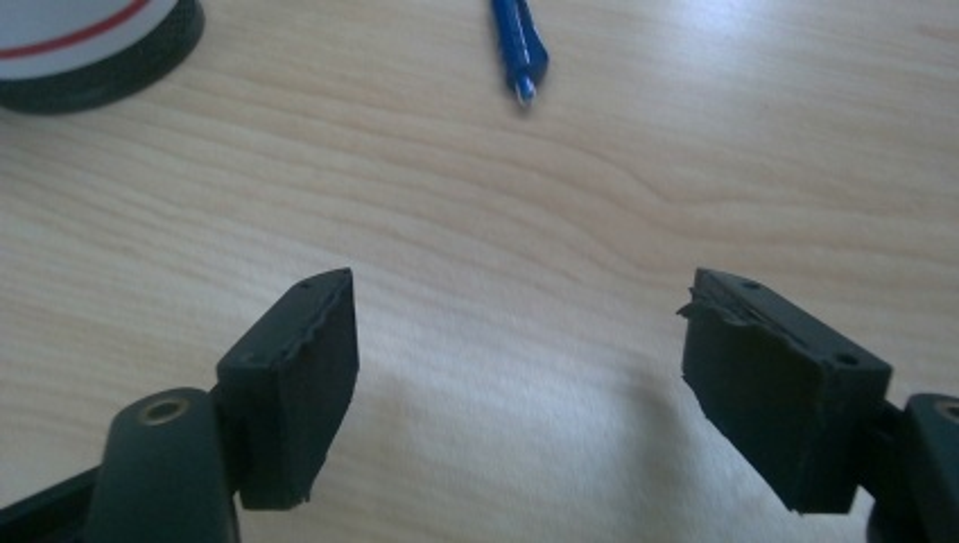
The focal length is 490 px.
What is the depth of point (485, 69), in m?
0.175
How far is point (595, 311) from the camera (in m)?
0.127
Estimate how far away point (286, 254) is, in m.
0.138
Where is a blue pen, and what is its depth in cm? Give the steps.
Pixel: (523, 53)
Edge pixels: (503, 54), (543, 46)
Size in the image = √((543 − 503)² + (54 − 46)²) = 41 px
Physical size ≈ 1.4 cm
Distance from the camera = focal length × physical size ÷ size in the image = 490 × 1.4 ÷ 41 = 16.7 cm
